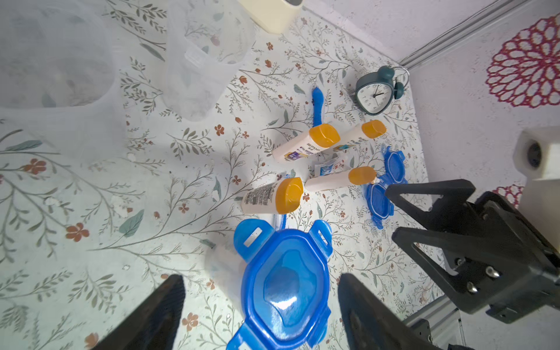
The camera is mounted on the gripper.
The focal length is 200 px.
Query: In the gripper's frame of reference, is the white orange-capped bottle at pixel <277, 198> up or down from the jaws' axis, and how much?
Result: down by 3.8 centimetres
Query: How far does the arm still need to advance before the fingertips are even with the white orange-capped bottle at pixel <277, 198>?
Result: around 12.7 centimetres
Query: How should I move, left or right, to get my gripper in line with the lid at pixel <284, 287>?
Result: right
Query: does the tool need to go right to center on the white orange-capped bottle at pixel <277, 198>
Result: yep
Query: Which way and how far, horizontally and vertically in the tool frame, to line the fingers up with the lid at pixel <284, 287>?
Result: right by 1.4 centimetres; down by 5.6 centimetres
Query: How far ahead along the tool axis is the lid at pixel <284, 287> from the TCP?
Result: around 3.7 centimetres
